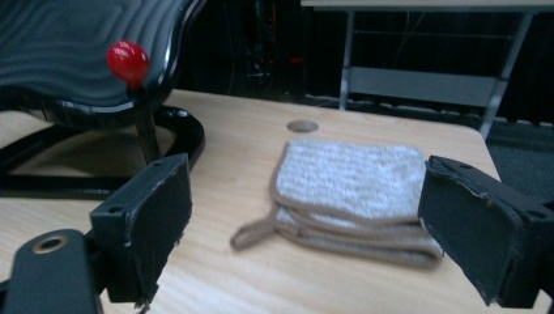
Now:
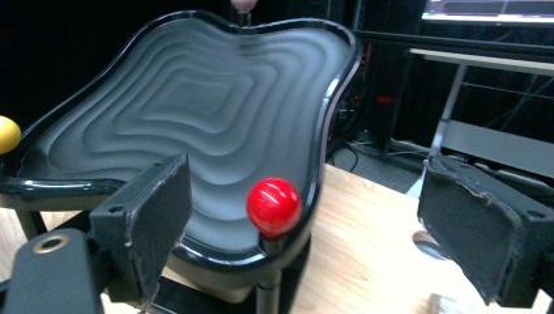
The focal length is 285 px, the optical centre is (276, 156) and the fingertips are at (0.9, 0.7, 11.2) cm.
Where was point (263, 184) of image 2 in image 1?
[119, 46]
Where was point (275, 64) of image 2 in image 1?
out of view
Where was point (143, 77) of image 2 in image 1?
[20, 14]
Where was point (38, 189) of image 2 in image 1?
out of view
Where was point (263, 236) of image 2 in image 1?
[128, 87]
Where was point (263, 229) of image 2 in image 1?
[123, 74]
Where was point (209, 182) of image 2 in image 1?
[91, 78]
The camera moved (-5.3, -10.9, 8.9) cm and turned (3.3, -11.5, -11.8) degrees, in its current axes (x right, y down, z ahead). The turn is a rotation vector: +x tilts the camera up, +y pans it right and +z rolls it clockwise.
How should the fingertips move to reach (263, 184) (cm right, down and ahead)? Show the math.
In image 1: (119, 46)
Lens distortion: small
Without the rotation = (119, 46) rotated by (-3.3, 11.5, 11.8) degrees = (210, 51)
Parallax in y = 51 − 184 = -133 px
Pixels from centre = 51 − 156 = -105 px
Depth = (focal length × move down − pixels from centre × move ahead) ÷ parallax = (285 × (-10.9) − (-105) × 8.9) ÷ (-133) = (-3106.5 − (-934.5)) ÷ (-133) = -2172 ÷ (-133) = 16.3 cm
Right of the camera = (x − centre x) × depth ÷ focal length = (263 − 276) × 16.3 ÷ 285 = -0.7 cm
Down from the camera = (y − centre y) × depth ÷ focal length = (184 − 156) × 16.3 ÷ 285 = 1.6 cm
From the fingertips = (right, down, depth) − fingertips = (-0.7, 1.6, 16.3) − (0.9, 0.7, 11.2) = (-1.6, 0.9, 5.1) cm
Between the fingers? no
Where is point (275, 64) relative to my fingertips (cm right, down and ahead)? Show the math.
In image 1: out of view, so can't triangulate
Depth by eye ≈ 29.0 cm
Right of the camera = (x − centre x) × depth ÷ focal length = (275 − 276) × 29.0 ÷ 285 = -0.1 cm
Down from the camera = (y − centre y) × depth ÷ focal length = (64 − 156) × 29.0 ÷ 285 = -9.4 cm
From the fingertips = (right, down, depth) − fingertips = (-0.1, -9.4, 29.0) − (0.9, 0.7, 11.2) = (-1.0, -10.1, 17.8) cm
Between the fingers? no
